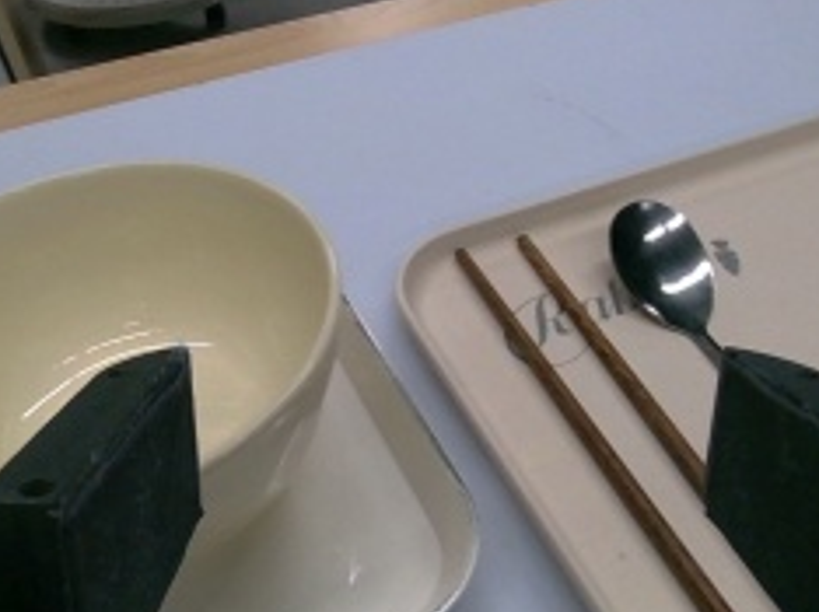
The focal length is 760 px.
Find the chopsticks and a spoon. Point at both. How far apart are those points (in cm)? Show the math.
Chopsticks: pixel (603, 445), depth ≈ 22.1 cm
Spoon: pixel (663, 274), depth ≈ 25.8 cm
Offset in the image plane ≈ 6.2 cm
Depth offset = 25.8 - 22.1 = 3.7 cm
Distance = √(offset in the image plane² + depth offset²) = √(6.2² + 3.7²) = 7.2 cm
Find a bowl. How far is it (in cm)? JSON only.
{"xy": [68, 306], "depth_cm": 23.2}
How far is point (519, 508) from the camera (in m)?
0.216
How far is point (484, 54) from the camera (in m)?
0.403
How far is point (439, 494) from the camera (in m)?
0.209
